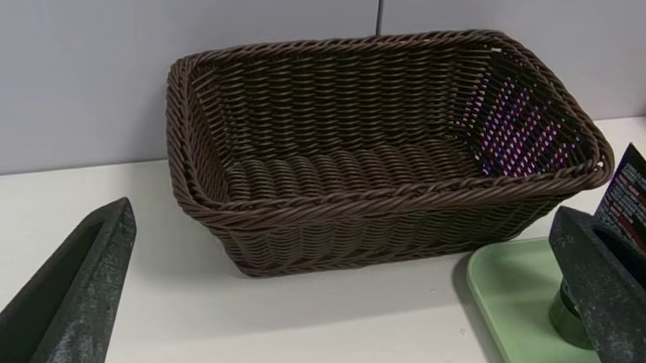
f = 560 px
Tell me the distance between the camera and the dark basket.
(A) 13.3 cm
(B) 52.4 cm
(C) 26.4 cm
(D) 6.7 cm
(B) 52.4 cm
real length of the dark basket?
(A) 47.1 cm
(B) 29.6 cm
(B) 29.6 cm
